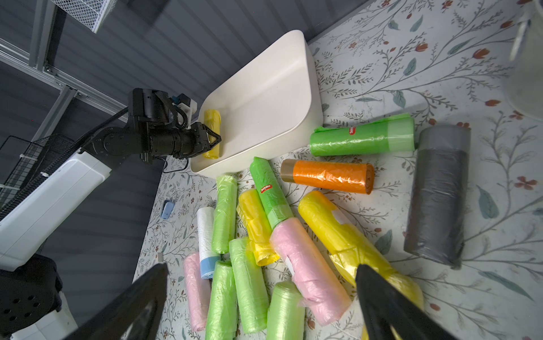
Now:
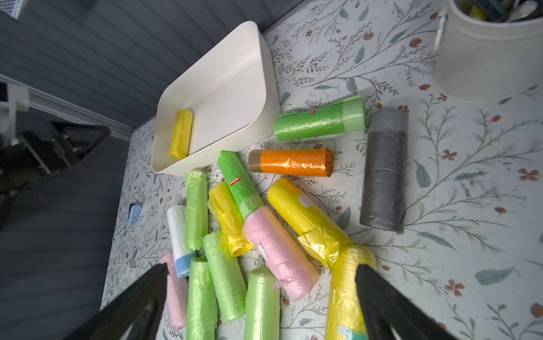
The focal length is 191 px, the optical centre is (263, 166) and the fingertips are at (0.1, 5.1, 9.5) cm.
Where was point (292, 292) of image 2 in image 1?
[320, 314]
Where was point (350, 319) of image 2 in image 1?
out of view
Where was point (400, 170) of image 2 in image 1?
[458, 194]
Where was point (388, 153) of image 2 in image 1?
[443, 173]
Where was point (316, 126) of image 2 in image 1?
[355, 143]
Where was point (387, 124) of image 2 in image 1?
[443, 142]
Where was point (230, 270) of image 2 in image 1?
[254, 279]
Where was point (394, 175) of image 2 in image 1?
[451, 200]
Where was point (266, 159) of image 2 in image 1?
[300, 169]
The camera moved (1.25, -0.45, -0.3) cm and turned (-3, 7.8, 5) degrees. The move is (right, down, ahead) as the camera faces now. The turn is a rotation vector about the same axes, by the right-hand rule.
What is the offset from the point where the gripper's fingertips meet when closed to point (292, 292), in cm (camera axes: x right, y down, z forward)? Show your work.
In image 1: (320, 314)
Lens distortion: small
Without the rotation = (320, 314) rotated by (3, -7.8, -5) degrees = (302, 290)
Parallax in x = 302 − 292 = 10 px
Pixels from centre = 302 − 263 = 39 px
Depth = (focal length × move right − pixels from centre × move ahead) ÷ parallax = (191 × 1.25 − 39 × (-0.3)) ÷ 10 = (238.75 − (-11.7)) ÷ 10 = 250.45 ÷ 10 = 25.0 cm
Right of the camera ≈ 3.9 cm
Down from the camera ≈ 15.3 cm
From the fingertips = (right, down, depth) − fingertips = (3.9, 15.3, 25.0) − (0.1, 5.1, 9.5) = (3.8, 10.2, 15.5) cm
Is that point where the fingertips would close? no
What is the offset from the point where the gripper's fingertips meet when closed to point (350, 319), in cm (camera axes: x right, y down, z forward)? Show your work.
In image 1: out of view, so can't triangulate
Depth ≈ 21.3 cm
Right of the camera ≈ 9.8 cm
Down from the camera ≈ 15.9 cm
From the fingertips = (right, down, depth) − fingertips = (9.8, 15.9, 21.3) − (0.1, 5.1, 9.5) = (9.7, 10.8, 11.8) cm
Is that point where the fingertips would close? no
